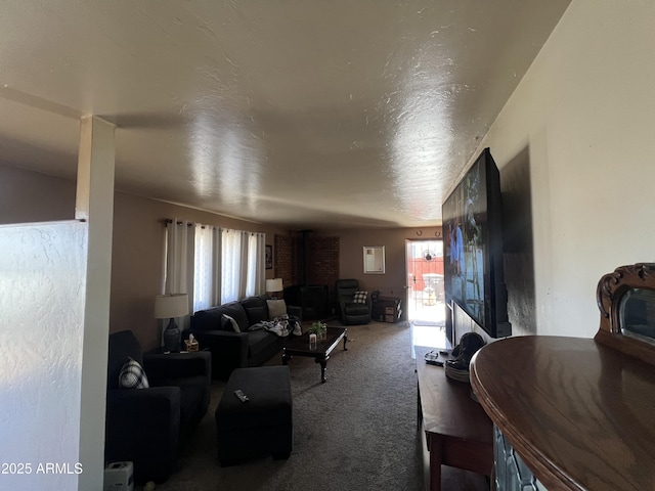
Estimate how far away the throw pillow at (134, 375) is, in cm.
212.0
